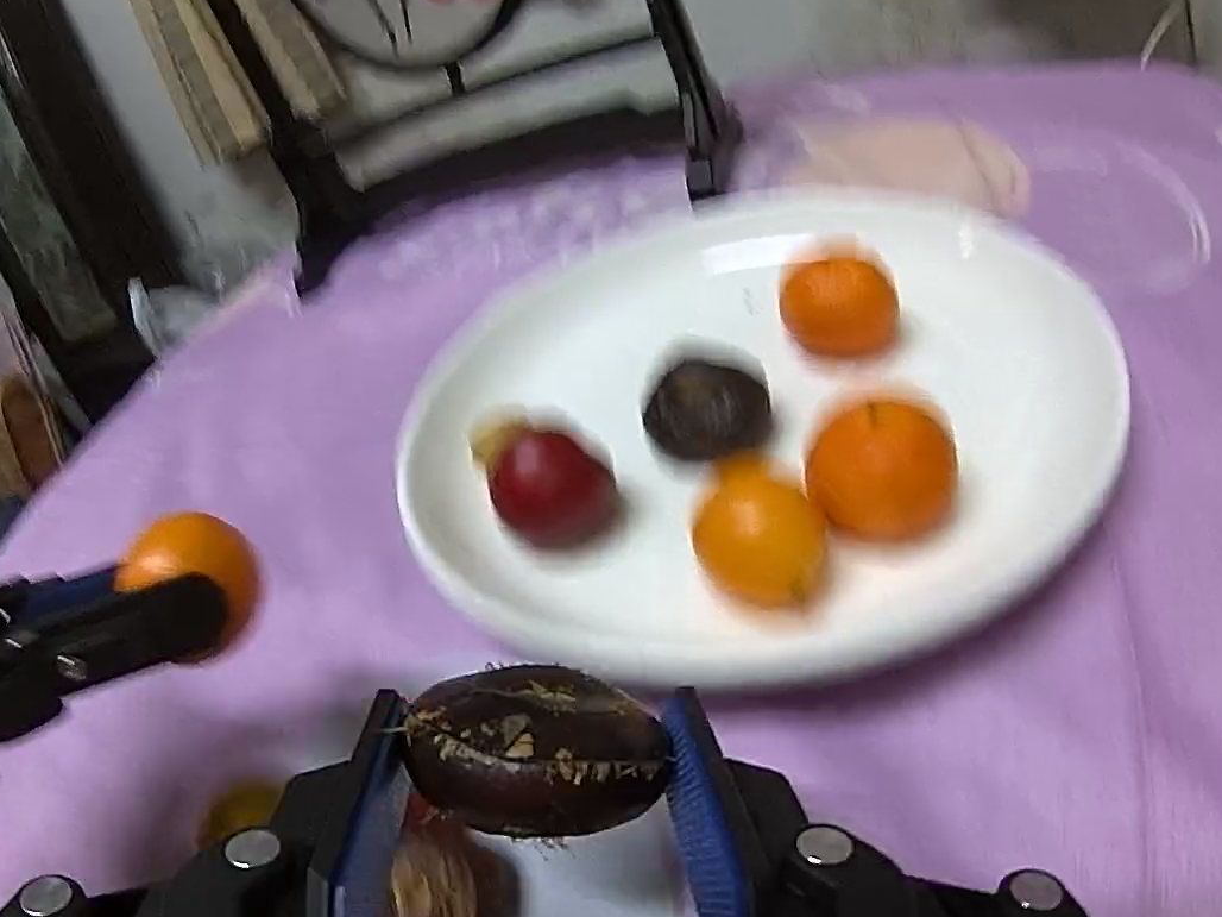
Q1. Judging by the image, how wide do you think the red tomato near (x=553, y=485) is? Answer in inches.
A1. 1.6 in

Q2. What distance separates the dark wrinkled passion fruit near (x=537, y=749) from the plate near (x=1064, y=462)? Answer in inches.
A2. 6.8 in

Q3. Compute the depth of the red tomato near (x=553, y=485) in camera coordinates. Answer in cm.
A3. 21.7 cm

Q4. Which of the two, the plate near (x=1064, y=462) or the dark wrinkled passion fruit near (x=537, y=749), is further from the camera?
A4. The plate

